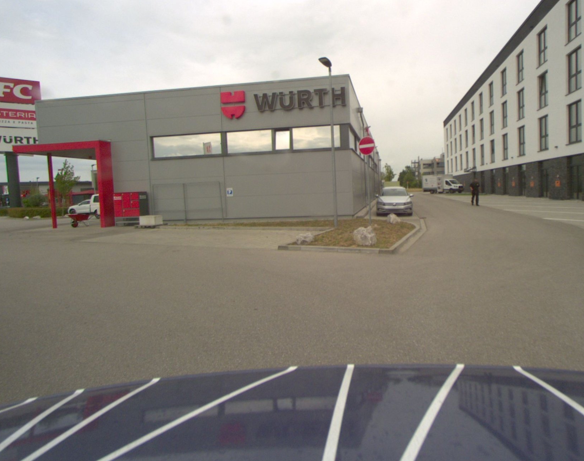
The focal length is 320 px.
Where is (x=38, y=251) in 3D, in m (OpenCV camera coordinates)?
(-8.20, 0.61, 12.70)

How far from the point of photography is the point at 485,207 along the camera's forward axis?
19227mm

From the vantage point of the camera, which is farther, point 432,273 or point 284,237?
point 284,237

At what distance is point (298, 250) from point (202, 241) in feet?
15.6

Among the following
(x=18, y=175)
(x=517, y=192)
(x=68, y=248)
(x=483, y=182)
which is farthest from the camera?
(x=18, y=175)

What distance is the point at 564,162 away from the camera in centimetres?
1798

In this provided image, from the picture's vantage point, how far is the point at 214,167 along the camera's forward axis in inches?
652

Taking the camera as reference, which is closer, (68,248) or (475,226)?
(475,226)

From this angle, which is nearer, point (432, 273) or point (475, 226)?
point (432, 273)

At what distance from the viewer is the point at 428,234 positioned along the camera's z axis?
1013 centimetres

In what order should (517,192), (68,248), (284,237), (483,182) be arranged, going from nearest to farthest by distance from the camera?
(284,237), (68,248), (517,192), (483,182)

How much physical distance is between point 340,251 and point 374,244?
1298mm

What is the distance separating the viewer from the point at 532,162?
22652 millimetres

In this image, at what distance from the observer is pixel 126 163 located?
18.0 m

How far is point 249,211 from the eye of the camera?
53.6 feet

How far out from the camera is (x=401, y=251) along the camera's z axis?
7.57 meters

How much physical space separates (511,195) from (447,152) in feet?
118

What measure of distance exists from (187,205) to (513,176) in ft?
90.2

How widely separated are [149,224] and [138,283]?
389 inches

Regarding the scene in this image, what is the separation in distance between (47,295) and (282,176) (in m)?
10.2

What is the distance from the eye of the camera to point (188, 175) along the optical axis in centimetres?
1707

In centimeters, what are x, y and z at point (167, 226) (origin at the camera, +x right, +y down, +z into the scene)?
(-602, -29, 1784)

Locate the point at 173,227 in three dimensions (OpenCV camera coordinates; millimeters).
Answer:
(-5333, -226, 16518)
